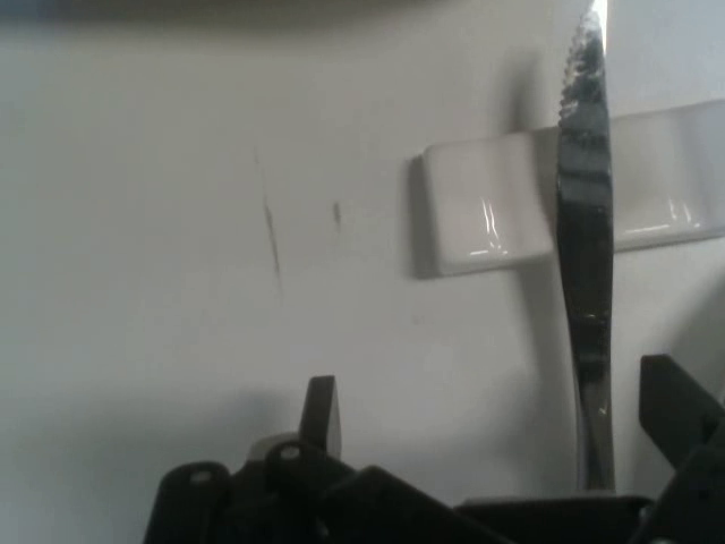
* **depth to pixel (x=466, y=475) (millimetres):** 231
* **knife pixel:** (x=586, y=261)
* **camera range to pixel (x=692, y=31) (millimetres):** 239
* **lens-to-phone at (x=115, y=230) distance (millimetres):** no phone in this image
